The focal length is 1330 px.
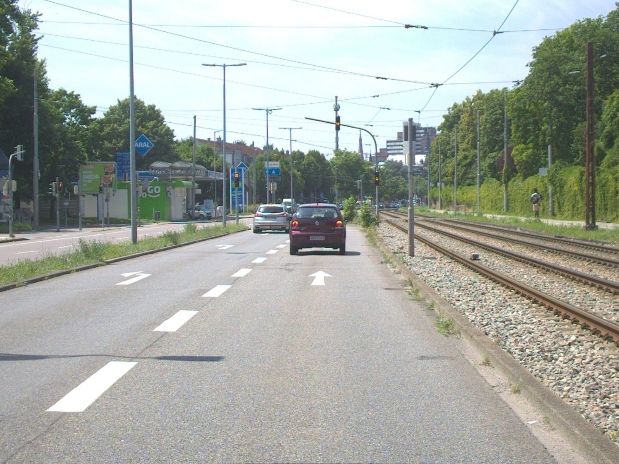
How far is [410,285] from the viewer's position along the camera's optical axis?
931 inches

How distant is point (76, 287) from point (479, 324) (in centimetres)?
974

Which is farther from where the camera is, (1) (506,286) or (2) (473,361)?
(1) (506,286)

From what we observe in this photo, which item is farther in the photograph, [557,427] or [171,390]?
[171,390]

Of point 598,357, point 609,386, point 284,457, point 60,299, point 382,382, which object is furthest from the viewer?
point 60,299

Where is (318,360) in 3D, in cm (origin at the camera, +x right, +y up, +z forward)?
(8, -118, 1224)

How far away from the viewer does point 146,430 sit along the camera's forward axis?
338 inches

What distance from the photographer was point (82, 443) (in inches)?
322

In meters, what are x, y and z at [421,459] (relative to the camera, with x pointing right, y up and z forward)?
(0.65, -1.31, 7.69)

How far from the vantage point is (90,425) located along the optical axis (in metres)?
8.82

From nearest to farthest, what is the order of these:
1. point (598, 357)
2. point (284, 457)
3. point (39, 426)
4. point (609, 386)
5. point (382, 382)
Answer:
point (284, 457)
point (39, 426)
point (609, 386)
point (382, 382)
point (598, 357)

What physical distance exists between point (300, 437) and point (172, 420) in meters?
1.09

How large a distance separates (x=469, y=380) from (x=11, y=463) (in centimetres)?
444

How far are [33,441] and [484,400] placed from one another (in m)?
3.43

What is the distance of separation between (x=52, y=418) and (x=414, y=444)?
2.54m

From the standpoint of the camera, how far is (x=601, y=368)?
1132 cm

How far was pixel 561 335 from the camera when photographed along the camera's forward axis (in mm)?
14271

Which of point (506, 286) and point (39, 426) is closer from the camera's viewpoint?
point (39, 426)

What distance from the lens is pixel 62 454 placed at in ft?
25.5

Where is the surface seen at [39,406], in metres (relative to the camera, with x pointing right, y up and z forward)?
(-1.93, -1.23, 9.46)

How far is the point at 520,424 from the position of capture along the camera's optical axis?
8.81 metres

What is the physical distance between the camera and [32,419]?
8.92 m

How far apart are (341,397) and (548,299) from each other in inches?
361
